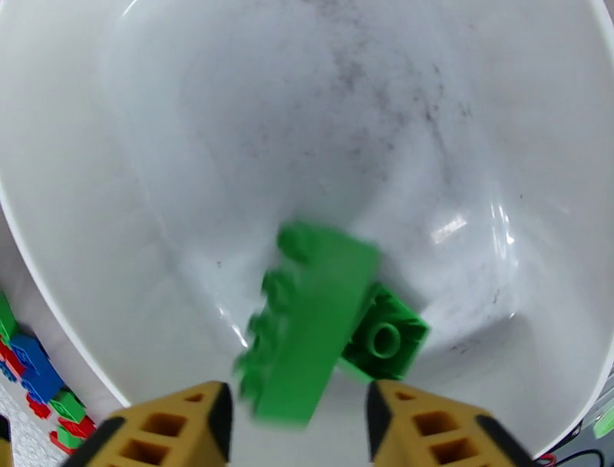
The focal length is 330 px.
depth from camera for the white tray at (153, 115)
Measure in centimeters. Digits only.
11.3
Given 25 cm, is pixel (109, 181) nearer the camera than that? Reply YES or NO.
YES
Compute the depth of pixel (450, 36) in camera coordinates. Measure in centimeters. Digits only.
8.5
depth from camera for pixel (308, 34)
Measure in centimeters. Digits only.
9.4
